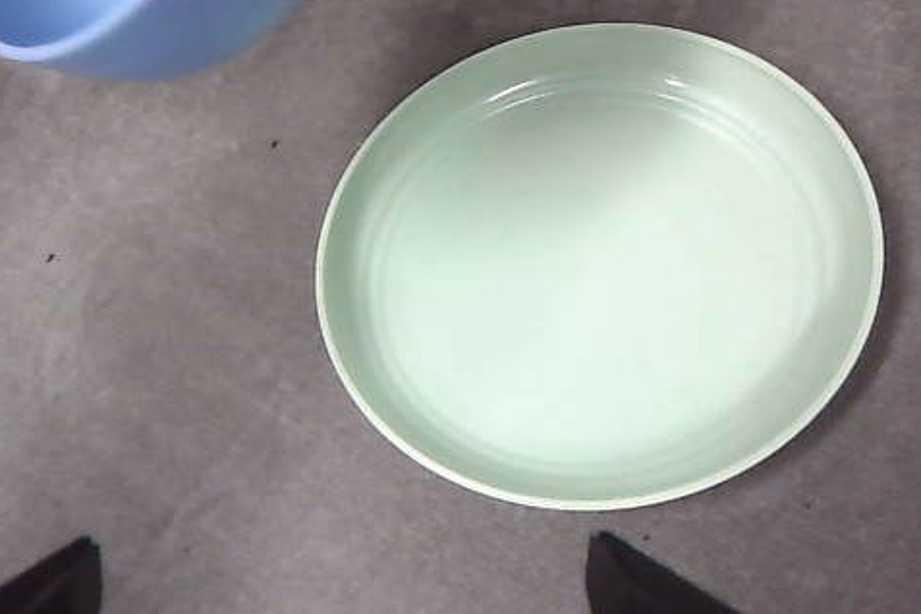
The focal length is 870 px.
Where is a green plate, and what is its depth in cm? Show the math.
Location: (601, 259)
Edges: (317, 266), (881, 266)
Size in the image = 881 − 317 = 564 px
True size ≈ 20.0 cm
Depth = focal length × true size / size in the image = 870 × 20.0 / 564 = 30.9 cm
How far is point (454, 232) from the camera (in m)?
0.362
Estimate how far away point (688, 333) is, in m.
0.321
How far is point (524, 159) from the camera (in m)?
0.368
